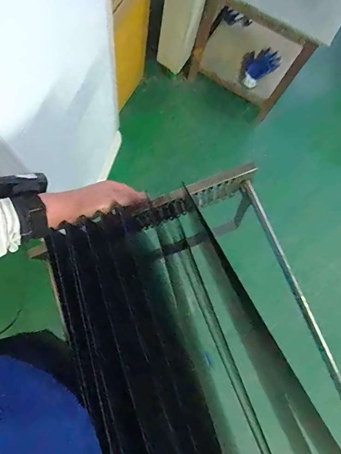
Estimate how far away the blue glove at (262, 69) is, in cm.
147.5
